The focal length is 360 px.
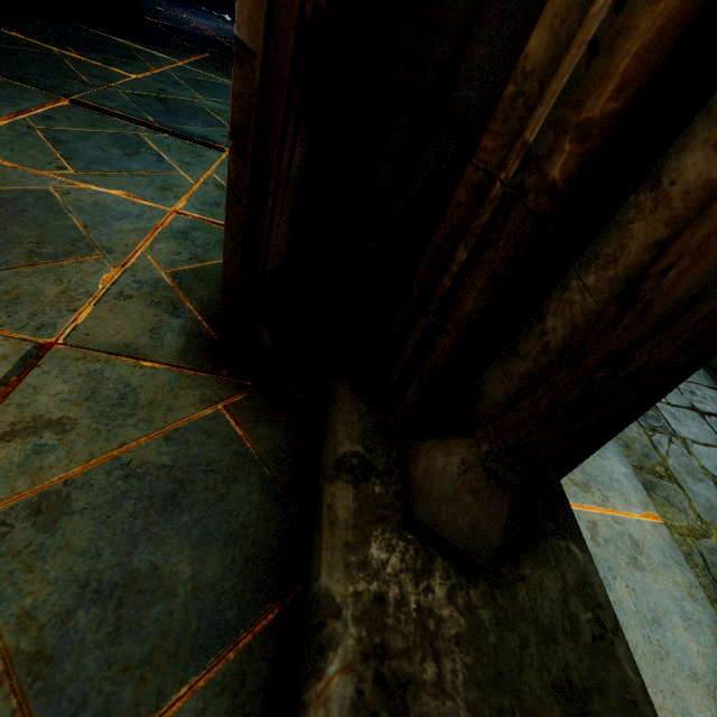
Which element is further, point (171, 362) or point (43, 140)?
point (43, 140)

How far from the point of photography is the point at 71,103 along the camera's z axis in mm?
2566

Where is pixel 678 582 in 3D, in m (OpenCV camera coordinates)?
(1.79, 1.25, 2.00)

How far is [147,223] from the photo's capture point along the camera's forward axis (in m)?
1.83

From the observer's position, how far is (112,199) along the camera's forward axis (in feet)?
6.15

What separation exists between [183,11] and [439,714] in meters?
10.2

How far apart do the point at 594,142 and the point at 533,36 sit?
210 millimetres

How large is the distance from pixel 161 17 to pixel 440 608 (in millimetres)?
8699

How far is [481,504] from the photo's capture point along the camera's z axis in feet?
2.43

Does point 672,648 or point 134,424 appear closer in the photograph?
point 134,424

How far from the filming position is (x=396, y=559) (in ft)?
2.52

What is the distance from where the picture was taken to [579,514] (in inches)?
83.4

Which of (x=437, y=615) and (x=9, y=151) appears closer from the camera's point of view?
(x=437, y=615)

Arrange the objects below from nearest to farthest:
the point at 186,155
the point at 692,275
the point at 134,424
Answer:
the point at 692,275 → the point at 134,424 → the point at 186,155

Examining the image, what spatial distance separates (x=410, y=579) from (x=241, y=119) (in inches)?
43.5

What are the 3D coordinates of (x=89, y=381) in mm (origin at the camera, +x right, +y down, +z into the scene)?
(-854, 73, 1137)

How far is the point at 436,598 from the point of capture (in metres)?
0.74

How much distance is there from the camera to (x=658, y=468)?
10.1 feet

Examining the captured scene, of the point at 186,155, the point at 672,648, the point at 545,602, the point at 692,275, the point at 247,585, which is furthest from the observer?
the point at 186,155

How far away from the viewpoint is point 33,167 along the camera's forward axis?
1.88 m

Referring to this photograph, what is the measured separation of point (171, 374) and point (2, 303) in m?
0.65

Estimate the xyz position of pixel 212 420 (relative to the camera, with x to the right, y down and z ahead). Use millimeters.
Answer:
(-478, 203, 1172)

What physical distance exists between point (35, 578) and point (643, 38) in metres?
1.39
